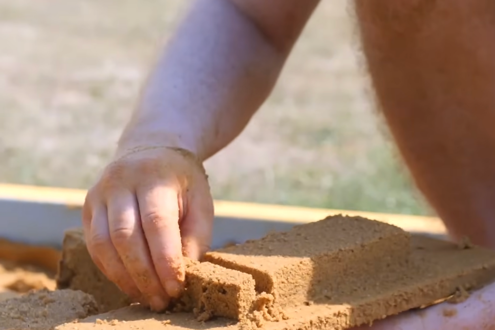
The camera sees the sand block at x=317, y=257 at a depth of 100 cm.
